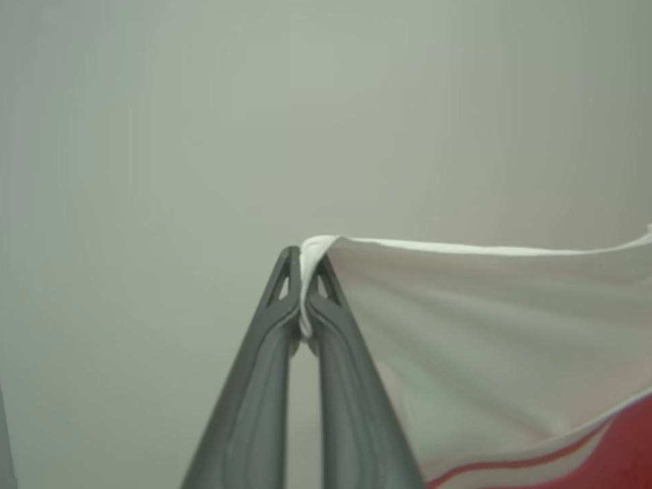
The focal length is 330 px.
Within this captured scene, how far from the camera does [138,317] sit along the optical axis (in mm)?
241

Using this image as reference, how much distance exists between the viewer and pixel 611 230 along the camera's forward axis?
0.917 ft

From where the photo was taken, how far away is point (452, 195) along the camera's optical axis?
267 mm

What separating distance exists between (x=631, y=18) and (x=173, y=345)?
1.503 ft

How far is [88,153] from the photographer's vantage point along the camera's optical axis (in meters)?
0.24

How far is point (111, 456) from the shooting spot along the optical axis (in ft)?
0.78

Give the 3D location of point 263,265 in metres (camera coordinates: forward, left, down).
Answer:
(0.252, 0.048, 0.016)

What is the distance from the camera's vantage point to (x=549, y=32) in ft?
0.91

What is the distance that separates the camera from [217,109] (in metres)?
0.25

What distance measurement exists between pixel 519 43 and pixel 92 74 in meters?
0.34

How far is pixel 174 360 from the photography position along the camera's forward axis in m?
0.24

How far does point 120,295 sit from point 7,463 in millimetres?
167

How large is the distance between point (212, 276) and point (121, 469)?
16.6 cm

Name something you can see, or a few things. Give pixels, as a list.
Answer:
- garment (534,327)

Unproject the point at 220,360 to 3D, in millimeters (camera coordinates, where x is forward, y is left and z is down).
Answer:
(247, 80, 89)

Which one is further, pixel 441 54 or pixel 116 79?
pixel 441 54

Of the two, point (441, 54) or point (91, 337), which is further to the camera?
point (441, 54)
